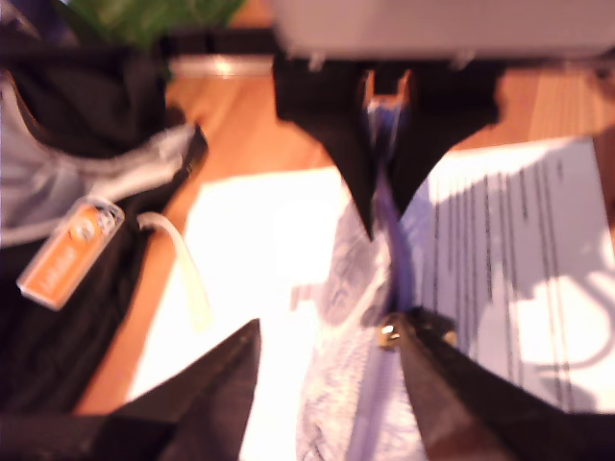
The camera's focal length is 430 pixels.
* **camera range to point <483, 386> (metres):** 0.088
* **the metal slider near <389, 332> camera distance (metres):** 0.163
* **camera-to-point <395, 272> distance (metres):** 0.174
